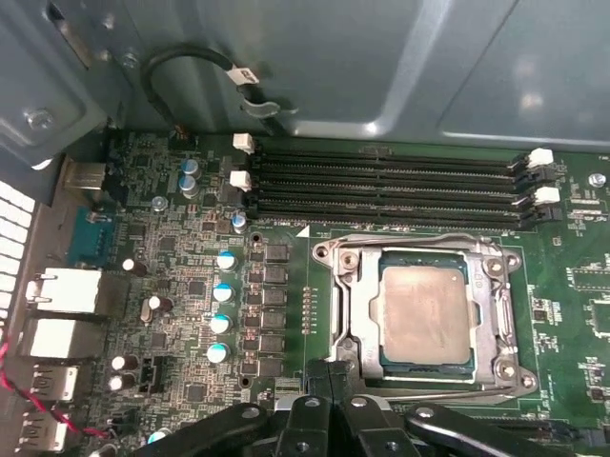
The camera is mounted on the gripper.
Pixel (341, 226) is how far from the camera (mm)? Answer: About 188 mm.
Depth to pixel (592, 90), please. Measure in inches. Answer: About 6.3 in.
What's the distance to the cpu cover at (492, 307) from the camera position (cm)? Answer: About 17.2 cm.
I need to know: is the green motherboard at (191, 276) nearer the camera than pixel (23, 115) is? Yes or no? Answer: No.
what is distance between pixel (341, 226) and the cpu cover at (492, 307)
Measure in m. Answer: About 0.079 m.
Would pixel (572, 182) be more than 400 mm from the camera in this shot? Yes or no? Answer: No.
